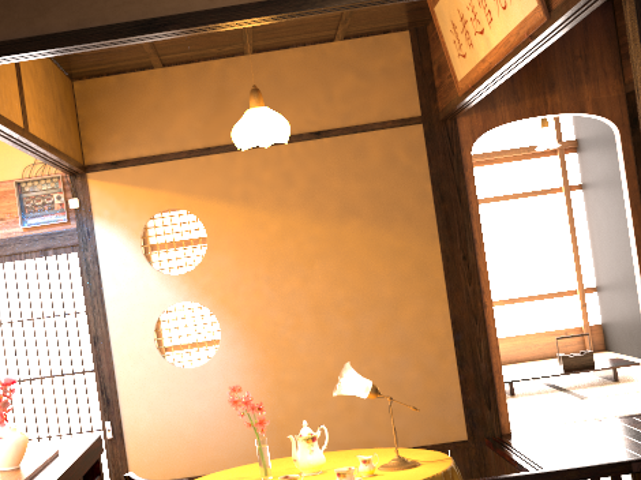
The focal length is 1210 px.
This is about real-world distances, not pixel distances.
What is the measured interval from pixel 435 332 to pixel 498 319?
28.4ft

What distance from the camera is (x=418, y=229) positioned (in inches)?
303

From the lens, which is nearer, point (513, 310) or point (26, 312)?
point (26, 312)

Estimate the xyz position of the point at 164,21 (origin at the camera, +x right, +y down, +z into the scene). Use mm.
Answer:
(-486, -680, 3750)

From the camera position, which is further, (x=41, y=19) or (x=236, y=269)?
(x=236, y=269)

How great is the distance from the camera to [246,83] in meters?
7.66

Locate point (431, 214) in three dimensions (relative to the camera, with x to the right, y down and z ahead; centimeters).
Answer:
(69, -16, 769)

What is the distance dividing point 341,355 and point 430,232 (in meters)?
0.95

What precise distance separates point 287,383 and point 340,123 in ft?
5.49

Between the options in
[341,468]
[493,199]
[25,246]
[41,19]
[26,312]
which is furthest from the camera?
[493,199]

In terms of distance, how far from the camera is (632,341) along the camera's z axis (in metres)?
11.1

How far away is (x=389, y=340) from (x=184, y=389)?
52.2 inches

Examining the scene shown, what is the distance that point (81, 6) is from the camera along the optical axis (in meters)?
3.75

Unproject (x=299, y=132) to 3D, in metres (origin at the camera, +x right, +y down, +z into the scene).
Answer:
(-0.14, -0.67, 7.67)

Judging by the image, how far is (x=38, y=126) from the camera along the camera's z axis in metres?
6.09

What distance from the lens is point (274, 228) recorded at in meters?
7.64

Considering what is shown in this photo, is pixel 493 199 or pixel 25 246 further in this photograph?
pixel 493 199

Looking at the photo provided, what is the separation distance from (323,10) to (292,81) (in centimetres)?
387

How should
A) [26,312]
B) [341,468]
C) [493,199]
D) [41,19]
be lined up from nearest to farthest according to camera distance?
1. [41,19]
2. [341,468]
3. [26,312]
4. [493,199]

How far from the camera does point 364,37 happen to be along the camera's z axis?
7.70m

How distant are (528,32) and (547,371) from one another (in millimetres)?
5196

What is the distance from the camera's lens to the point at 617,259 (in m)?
11.2

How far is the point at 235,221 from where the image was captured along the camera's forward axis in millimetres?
7632
